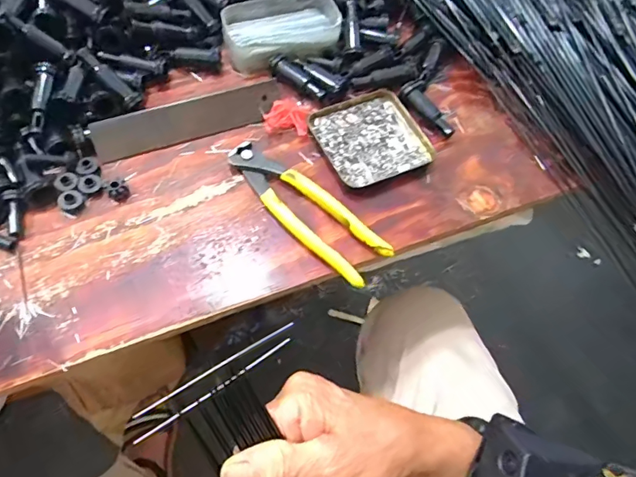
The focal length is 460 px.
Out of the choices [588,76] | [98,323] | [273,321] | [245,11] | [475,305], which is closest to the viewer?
[98,323]

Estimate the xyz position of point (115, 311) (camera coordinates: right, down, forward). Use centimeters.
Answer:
(-15.7, 5.6, 36.0)

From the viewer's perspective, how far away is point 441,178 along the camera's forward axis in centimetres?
43.4

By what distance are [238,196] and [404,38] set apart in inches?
10.95

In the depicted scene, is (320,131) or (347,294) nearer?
(320,131)

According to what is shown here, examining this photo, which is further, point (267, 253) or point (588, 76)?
point (588, 76)

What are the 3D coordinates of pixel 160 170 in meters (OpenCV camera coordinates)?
(-0.143, -0.062, 0.417)

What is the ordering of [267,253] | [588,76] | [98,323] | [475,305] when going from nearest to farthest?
[98,323] < [267,253] < [588,76] < [475,305]

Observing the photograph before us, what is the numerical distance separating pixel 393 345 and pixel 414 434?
0.258 meters

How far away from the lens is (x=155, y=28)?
0.453 metres

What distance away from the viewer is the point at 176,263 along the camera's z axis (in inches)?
14.86

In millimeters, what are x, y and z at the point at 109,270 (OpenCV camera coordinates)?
(-169, 26, 373)

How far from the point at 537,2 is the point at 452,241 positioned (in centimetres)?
25.4

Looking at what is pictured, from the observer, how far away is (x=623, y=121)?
0.424 m

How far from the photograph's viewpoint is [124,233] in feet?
1.274

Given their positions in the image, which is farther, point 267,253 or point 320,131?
point 320,131

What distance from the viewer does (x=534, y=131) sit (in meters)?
0.456

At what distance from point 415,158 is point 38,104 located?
1.128 ft

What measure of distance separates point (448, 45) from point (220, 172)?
0.924 feet

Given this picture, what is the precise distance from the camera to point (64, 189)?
0.390m

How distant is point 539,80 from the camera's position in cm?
45.3

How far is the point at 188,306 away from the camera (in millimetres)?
364

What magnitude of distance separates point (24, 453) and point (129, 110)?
3.123 ft
